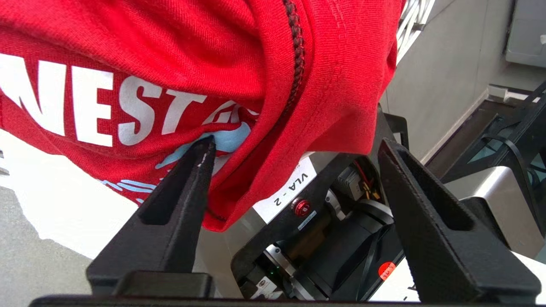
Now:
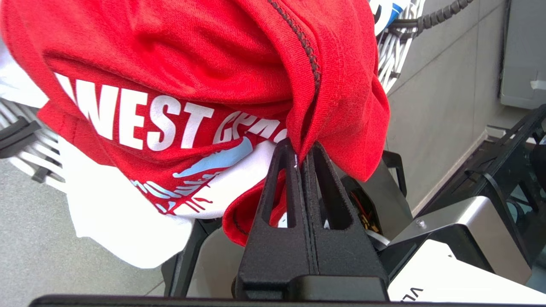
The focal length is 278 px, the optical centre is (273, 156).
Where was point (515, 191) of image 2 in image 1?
[535, 158]
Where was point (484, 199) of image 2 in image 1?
[505, 169]
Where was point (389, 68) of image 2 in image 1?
[412, 19]
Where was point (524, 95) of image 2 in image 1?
[531, 51]
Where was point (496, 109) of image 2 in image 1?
[500, 66]
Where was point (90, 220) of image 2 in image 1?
[51, 220]
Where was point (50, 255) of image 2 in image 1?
[35, 236]
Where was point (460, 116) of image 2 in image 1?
[463, 74]
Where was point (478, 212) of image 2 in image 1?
[498, 183]
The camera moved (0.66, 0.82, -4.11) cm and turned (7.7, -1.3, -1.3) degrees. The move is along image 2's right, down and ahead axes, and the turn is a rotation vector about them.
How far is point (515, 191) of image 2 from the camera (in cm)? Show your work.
Match in image 1: (535, 158)
Lens distortion: small
With the camera's turn undone = (535, 158) rotated by (-7.7, 1.3, 1.3) degrees = (550, 202)
Shift in x = 550 - 515 = 35 px
Pixels from centre = 550 - 273 = 277 px
Depth = (focal length · move right - pixels from centre · move ahead) / shift = (278 · 0.66 - 277 · (-4.11)) / 35 = (183.48 - (-1138.47)) / 35 = 1321.95 / 35 = 37.8 cm
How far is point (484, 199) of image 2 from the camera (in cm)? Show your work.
Match in image 1: (505, 169)
Lens distortion: small
With the camera's turn undone = (505, 169) rotated by (-7.7, 1.3, 1.3) degrees = (519, 213)
Shift in x = 519 - 484 = 35 px
Pixels from centre = 519 - 273 = 246 px
Depth = (focal length · move right - pixels from centre · move ahead) / shift = (278 · 0.66 - 246 · (-4.11)) / 35 = (183.48 - (-1011.06)) / 35 = 1194.54 / 35 = 34.1 cm
